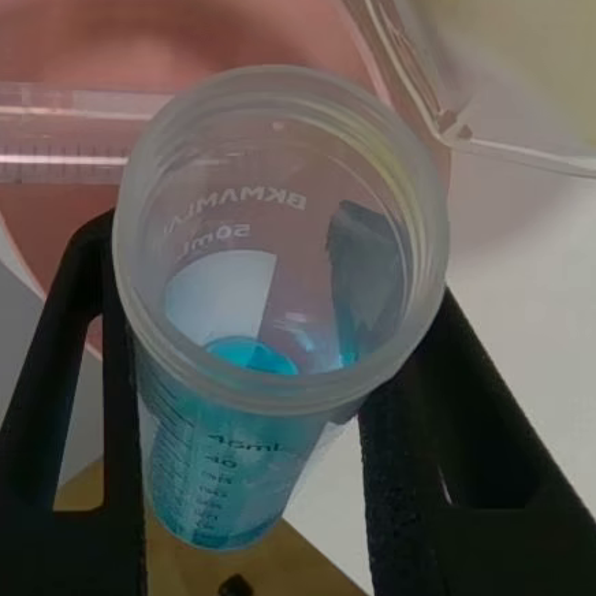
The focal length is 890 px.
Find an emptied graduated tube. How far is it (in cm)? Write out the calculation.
Location: (32, 134)
Endpoints: (53, 182), (57, 88)
Span in pixels = √((57 - 53)² + (182 - 88)²) = 94 px
Real span ≈ 2.7 cm
Distance from the camera = focal length × real span / span in pixels = 890 × 2.7 / 94 = 25.6 cm
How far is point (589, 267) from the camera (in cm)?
24.9
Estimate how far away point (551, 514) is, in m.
0.076
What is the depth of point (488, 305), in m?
0.275
